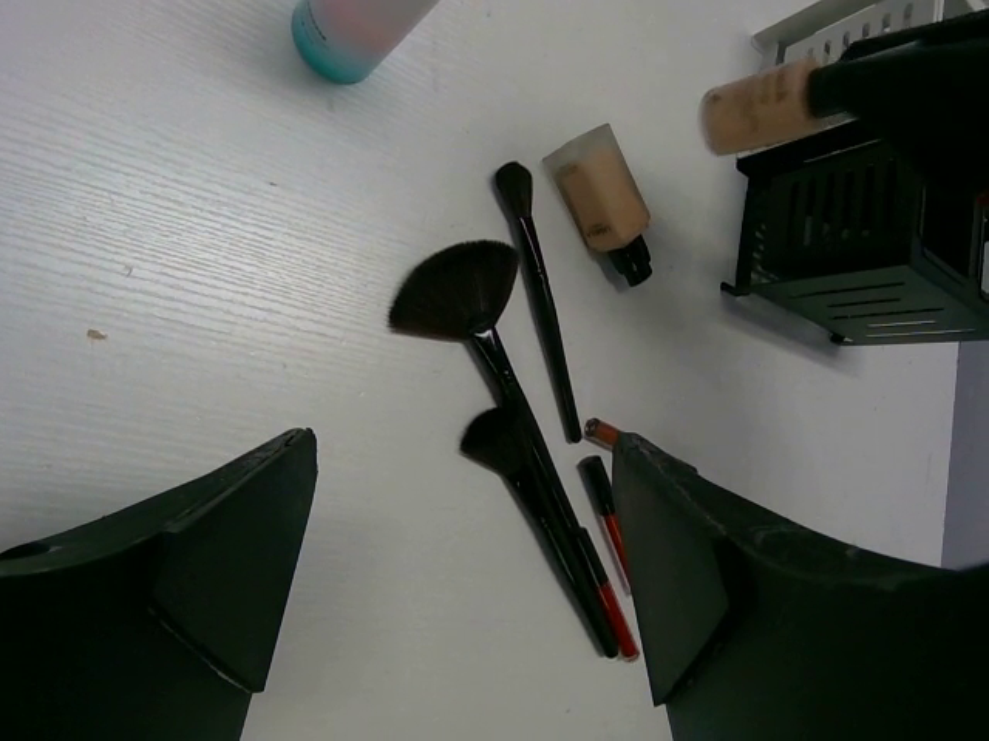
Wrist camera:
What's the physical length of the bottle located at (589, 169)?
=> 9.8 cm.
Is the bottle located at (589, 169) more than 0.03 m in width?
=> Yep.
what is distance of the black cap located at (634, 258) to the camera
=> 38.4 cm.
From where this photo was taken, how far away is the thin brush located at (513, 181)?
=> 34.6 cm.
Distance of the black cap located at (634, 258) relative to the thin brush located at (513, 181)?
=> 9.4 cm.
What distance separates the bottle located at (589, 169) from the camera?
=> 35.5 cm.
